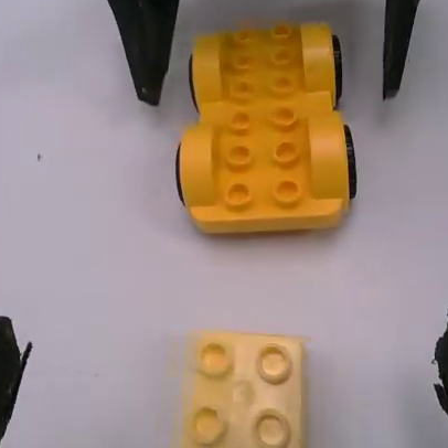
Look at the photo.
Straight-line distance, gripper fingertips to the studded yellow block at (244, 379)?
Answer:
3 cm.
